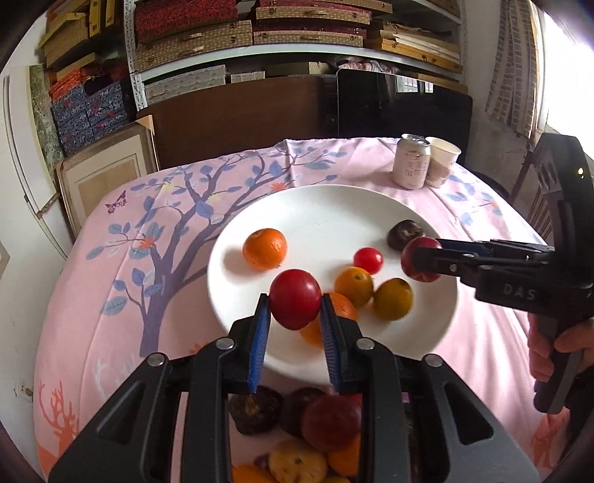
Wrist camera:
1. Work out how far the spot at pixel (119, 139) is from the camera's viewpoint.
~29.0 in
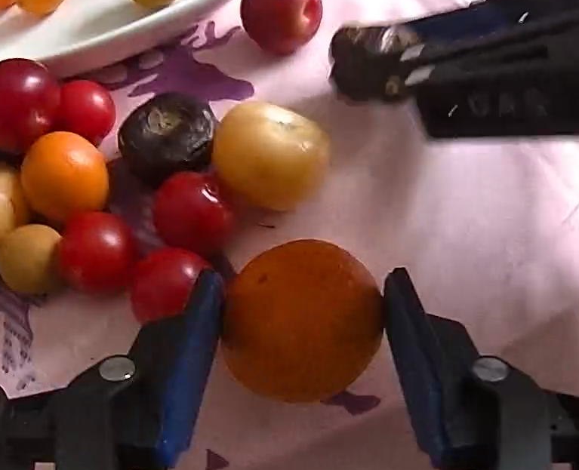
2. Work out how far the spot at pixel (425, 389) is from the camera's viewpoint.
~3.1 in
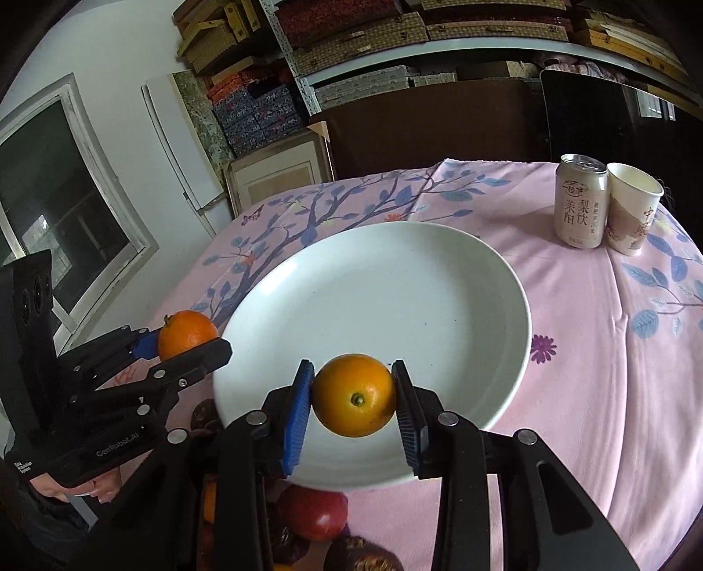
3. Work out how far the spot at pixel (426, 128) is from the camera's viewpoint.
~32.7 in
